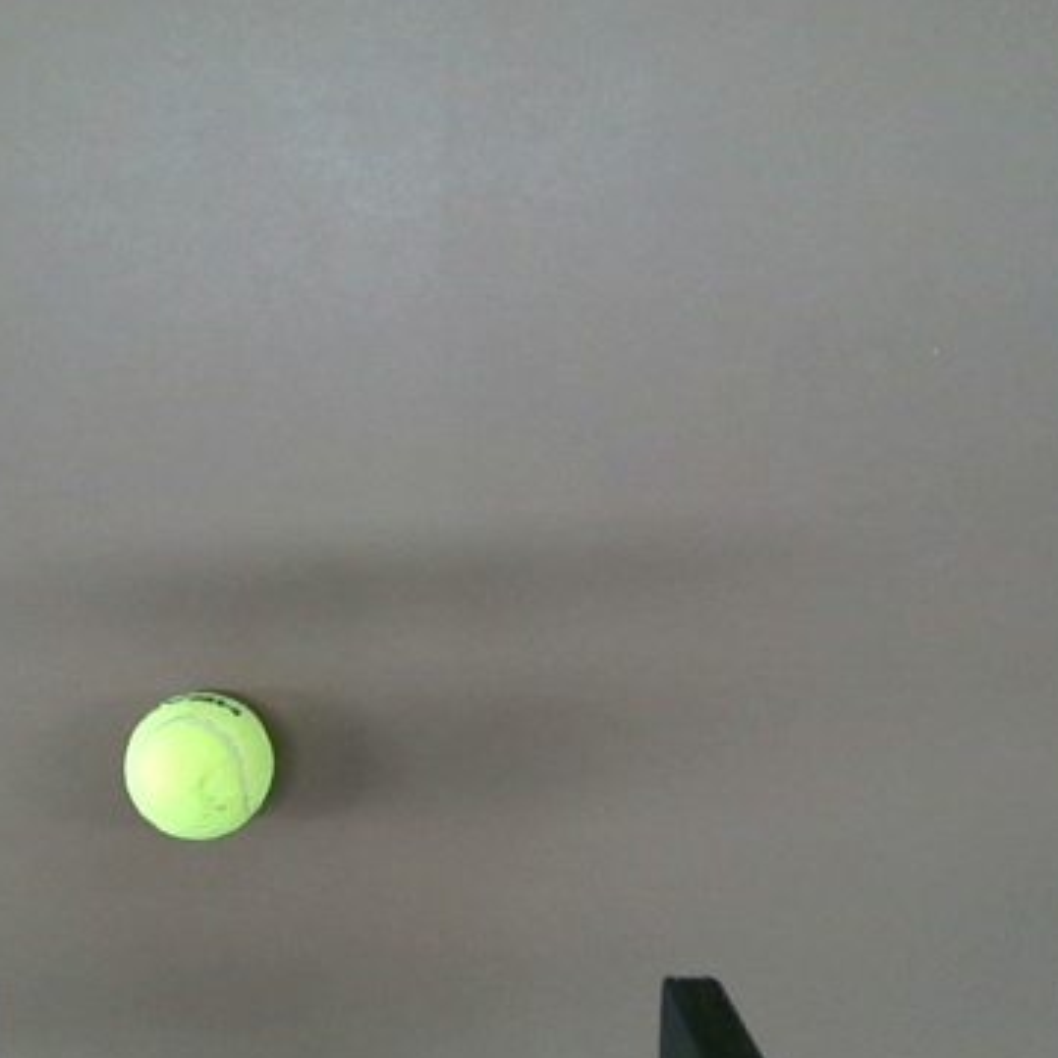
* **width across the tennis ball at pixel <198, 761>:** 64 mm.
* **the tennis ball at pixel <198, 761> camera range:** 482 mm.
